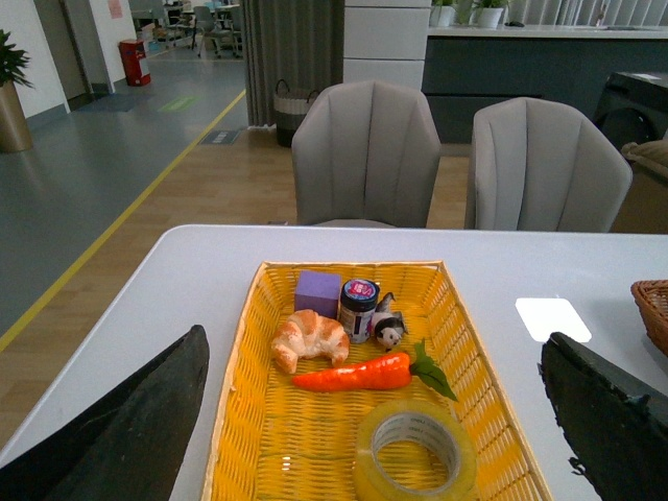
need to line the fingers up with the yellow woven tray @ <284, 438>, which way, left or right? left
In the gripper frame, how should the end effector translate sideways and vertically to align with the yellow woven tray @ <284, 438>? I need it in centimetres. 6 to the left / 31 down
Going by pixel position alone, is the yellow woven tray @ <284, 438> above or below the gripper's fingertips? below
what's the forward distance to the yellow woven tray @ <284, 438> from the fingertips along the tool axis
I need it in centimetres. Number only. 20
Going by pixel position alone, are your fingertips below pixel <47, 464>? no
